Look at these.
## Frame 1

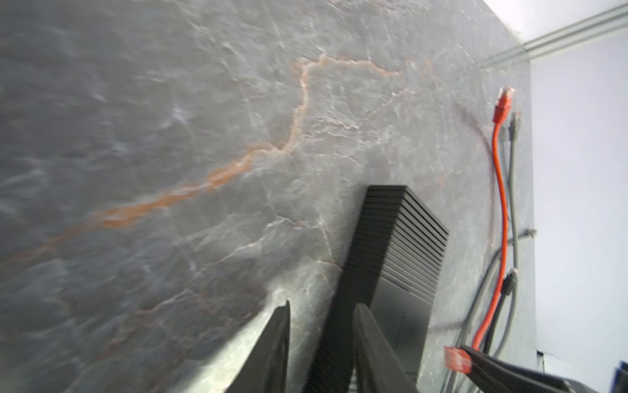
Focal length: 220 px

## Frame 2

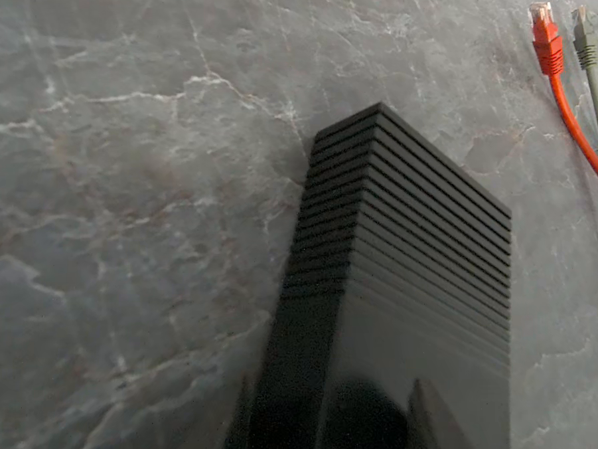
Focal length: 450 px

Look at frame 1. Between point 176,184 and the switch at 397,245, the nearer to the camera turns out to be point 176,184.
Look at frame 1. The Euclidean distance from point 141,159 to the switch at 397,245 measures 122mm.
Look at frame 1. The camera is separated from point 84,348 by 68mm.
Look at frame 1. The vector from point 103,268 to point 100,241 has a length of 8mm.
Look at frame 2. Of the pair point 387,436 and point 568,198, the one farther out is point 568,198.
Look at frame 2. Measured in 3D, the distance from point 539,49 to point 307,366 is 251mm.
